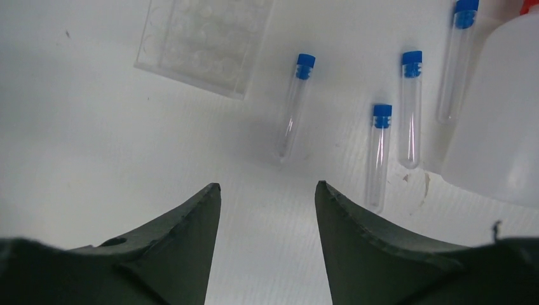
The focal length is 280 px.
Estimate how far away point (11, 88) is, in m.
0.25
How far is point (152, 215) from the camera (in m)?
0.25
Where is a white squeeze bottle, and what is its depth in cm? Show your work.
Position in the image: (496, 114)
Edges: (490, 35), (490, 197)
Span in pixels = 197 - 35 = 162 px
True span ≈ 10.1 cm
Distance = focal length * true span / span in pixels = 280 * 10.1 / 162 = 17.5 cm
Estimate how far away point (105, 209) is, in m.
0.25
